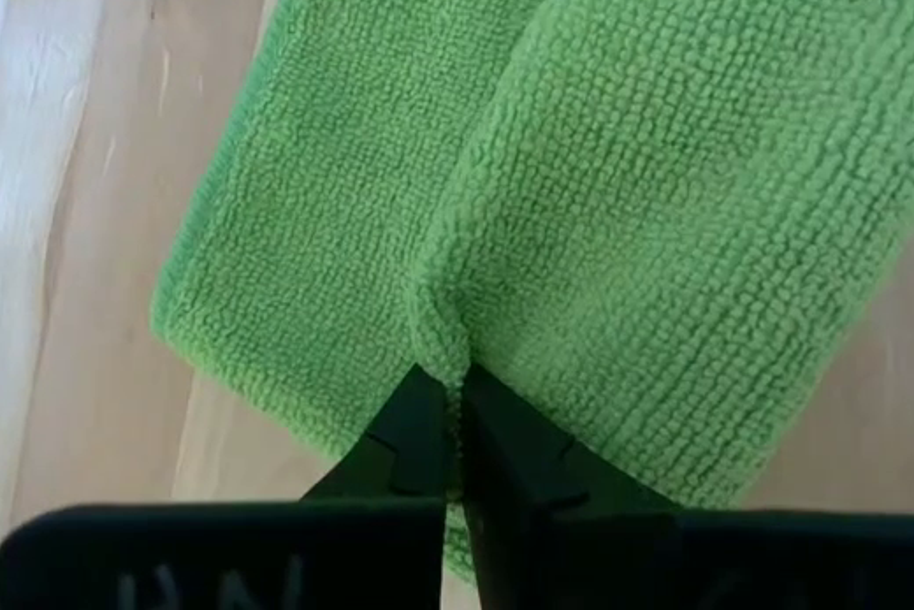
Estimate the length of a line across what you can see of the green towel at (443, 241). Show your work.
Real size ≈ 13.4 cm
Endpoints: (178, 241), (899, 241)
Size in the image = 899 - 178 = 721 px
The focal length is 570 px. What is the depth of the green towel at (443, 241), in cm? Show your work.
Distance from the camera = focal length × real size / size in the image = 570 × 13.4 / 721 = 10.6 cm
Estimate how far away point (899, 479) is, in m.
0.093
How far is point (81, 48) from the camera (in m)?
0.139
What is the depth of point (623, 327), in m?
0.098
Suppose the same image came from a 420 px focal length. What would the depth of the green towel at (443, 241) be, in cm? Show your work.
Distance from the camera = focal length × real size / size in the image = 420 × 13.4 / 721 = 7.8 cm
